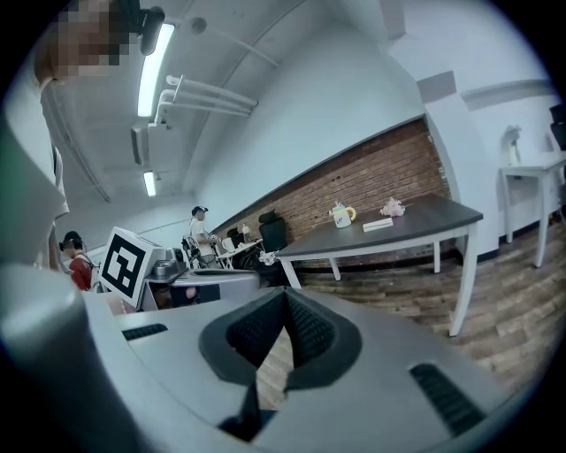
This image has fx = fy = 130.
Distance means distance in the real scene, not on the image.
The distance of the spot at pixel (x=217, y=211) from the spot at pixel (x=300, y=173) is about 2.59 m.
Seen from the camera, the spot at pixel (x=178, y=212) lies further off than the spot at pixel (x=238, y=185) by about 1.43 m.
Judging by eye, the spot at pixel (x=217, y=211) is 3.27 m from the camera.
